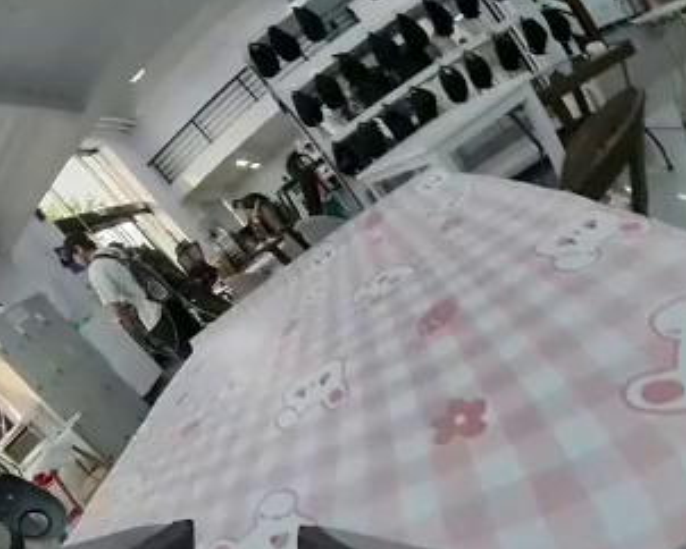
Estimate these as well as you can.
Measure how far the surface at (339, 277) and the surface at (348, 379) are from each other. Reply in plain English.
The distance of the surface at (339, 277) from the surface at (348, 379) is about 28.8 centimetres.
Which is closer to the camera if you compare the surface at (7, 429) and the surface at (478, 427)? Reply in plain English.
Of the surface at (478, 427) and the surface at (7, 429), the one nearer the lens is the surface at (478, 427).
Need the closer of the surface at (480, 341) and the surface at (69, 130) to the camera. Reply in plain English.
Of the surface at (480, 341) and the surface at (69, 130), the lower depth value goes to the surface at (480, 341).
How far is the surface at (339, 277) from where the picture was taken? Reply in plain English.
From where the picture was taken, the surface at (339, 277) is about 56.6 centimetres away.
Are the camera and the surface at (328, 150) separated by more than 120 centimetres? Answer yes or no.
yes
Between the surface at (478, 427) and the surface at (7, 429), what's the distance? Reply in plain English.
The Euclidean distance from the surface at (478, 427) to the surface at (7, 429) measures 374.3 centimetres.
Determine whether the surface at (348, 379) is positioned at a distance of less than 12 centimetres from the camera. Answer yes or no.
no
